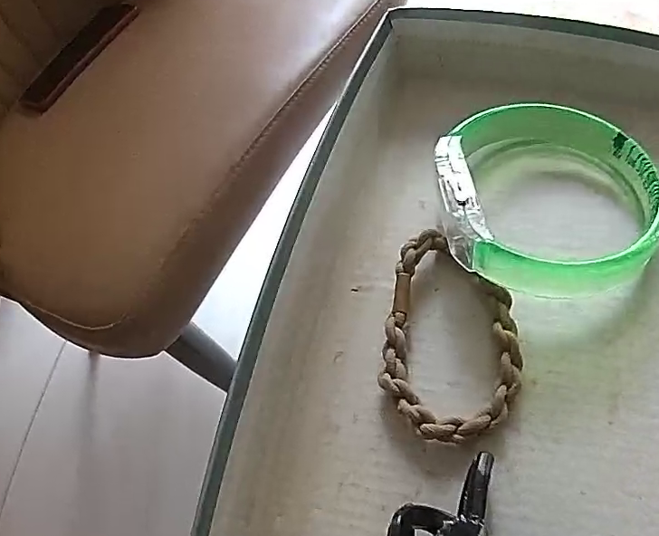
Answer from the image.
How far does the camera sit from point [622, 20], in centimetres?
about 22.8 centimetres
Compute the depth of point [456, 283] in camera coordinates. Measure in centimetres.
about 16.9 centimetres
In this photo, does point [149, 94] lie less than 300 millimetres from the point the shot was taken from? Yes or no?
no
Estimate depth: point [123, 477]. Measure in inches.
about 31.5 inches
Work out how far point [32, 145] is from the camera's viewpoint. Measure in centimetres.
about 53.5 centimetres
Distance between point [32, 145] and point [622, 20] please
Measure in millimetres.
about 547 millimetres
